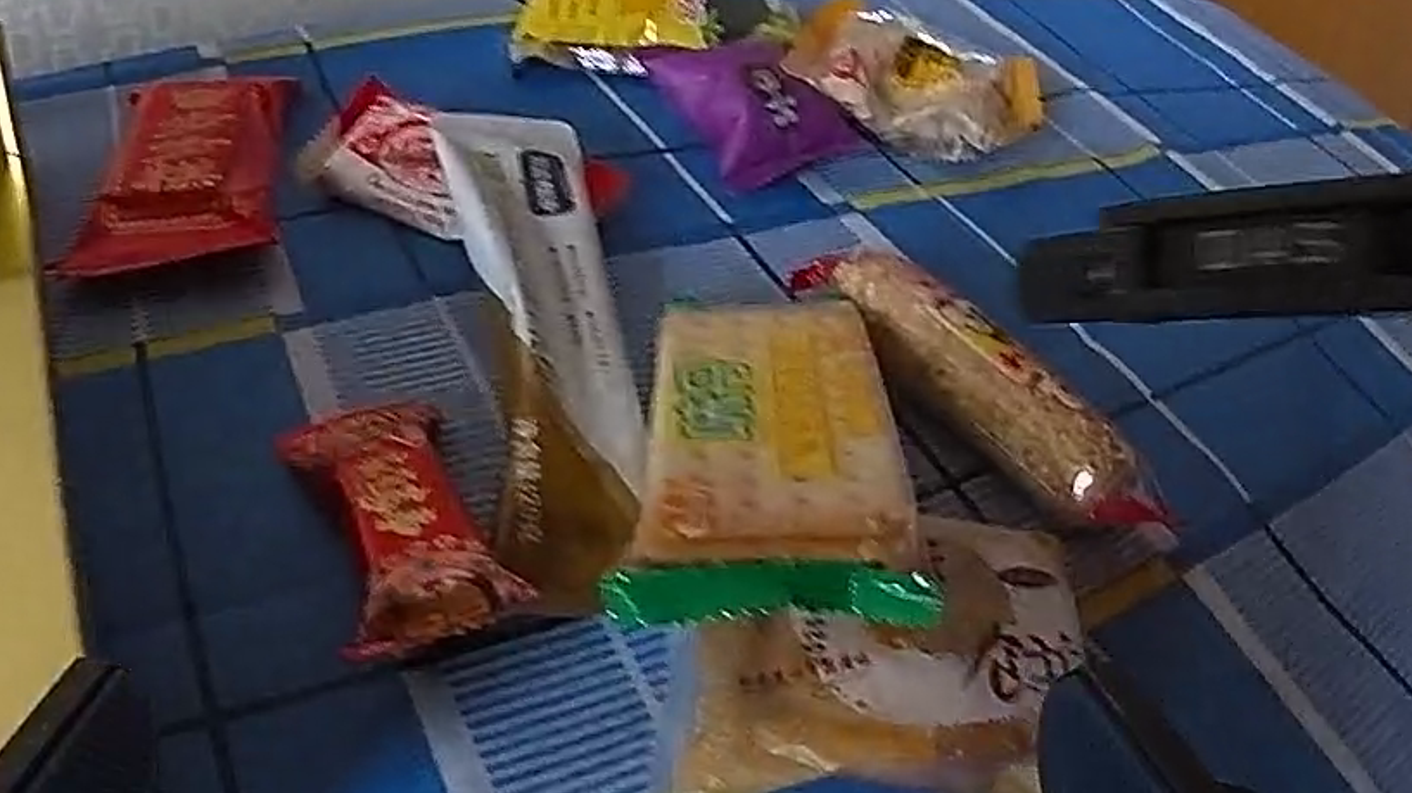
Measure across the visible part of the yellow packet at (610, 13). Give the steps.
True size ≈ 7.4 cm
Edges: (514, 13), (711, 13)
Apparent size = 711 - 514 = 197 px
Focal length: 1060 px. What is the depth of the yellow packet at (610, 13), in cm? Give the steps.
Distance from the camera = focal length * true size / apparent size = 1060 * 7.4 / 197 = 39.8 cm
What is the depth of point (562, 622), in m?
0.208
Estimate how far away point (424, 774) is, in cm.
17.9
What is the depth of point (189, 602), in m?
0.202
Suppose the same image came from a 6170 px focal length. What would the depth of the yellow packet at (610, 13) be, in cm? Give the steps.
Distance from the camera = focal length * true size / apparent size = 6170 * 7.4 / 197 = 231.8 cm
